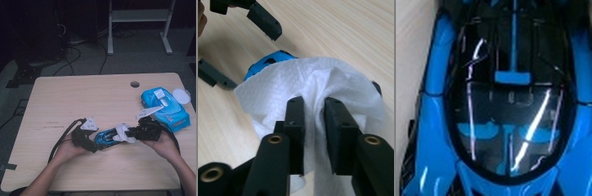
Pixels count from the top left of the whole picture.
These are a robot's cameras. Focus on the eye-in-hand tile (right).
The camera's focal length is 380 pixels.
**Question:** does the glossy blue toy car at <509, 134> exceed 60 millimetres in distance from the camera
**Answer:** yes

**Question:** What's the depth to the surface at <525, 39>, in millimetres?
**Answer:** Approximately 138 millimetres.

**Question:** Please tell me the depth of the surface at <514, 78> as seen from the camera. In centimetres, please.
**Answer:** I'd estimate 13.0 centimetres.

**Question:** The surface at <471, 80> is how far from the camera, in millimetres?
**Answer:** 133 millimetres from the camera.

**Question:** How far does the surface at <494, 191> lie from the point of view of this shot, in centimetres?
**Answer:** Depth: 11.6 centimetres.

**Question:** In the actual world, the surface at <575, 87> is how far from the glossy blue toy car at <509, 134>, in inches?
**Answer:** About 1.2 inches, straight-line.

